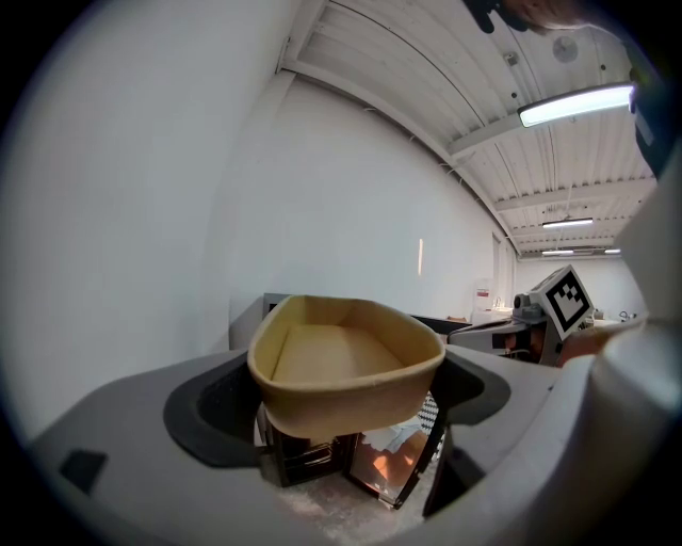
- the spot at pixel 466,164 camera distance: 1.74 m
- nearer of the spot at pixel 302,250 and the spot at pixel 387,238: The spot at pixel 302,250
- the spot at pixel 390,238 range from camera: 1.22 m
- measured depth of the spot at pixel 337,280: 1.00 m
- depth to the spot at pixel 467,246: 1.94 m
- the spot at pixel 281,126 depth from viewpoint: 0.82 m
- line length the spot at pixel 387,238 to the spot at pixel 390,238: 0.03 m
